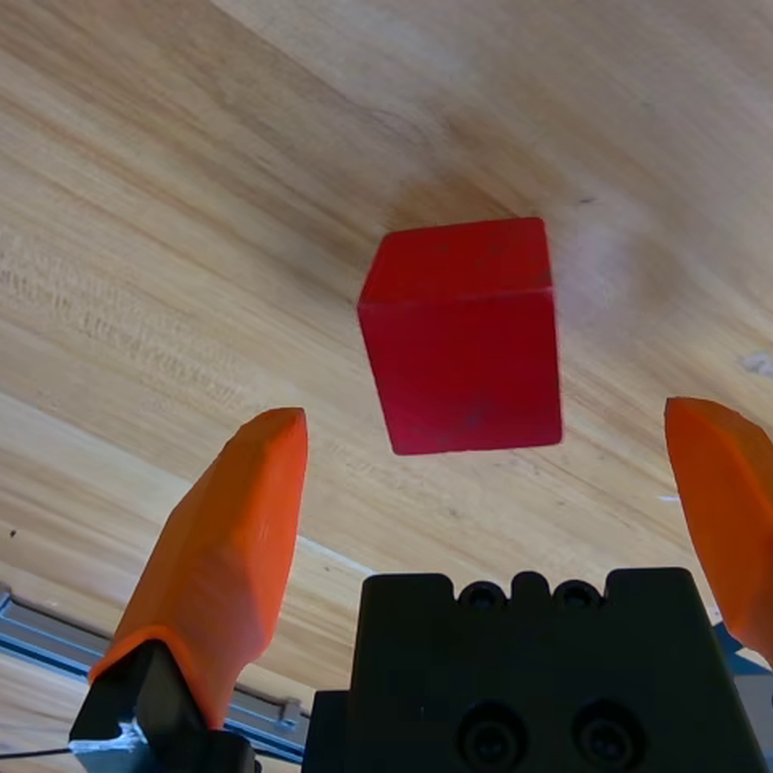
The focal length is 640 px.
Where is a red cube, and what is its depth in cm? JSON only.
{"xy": [464, 337], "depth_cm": 12.7}
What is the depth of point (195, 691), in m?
0.088
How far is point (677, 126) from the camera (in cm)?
14.0
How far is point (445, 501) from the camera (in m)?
0.213
